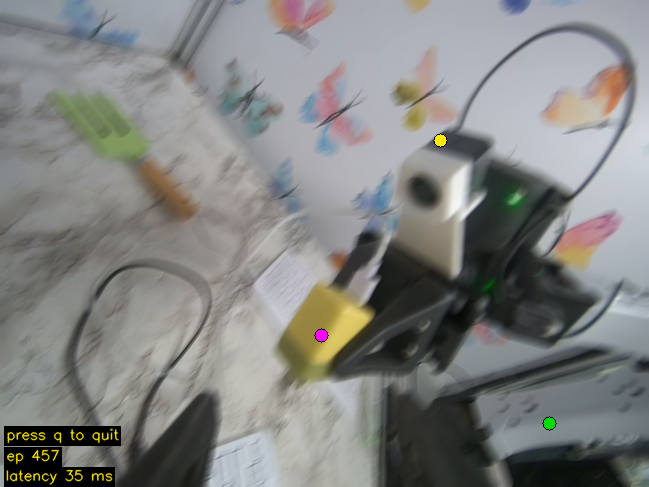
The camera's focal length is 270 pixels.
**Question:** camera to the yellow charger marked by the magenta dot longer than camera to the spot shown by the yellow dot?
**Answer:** No.

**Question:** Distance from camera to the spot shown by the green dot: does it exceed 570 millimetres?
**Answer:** No.

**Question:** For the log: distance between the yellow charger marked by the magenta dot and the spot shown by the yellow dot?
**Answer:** Approximately 117 millimetres.

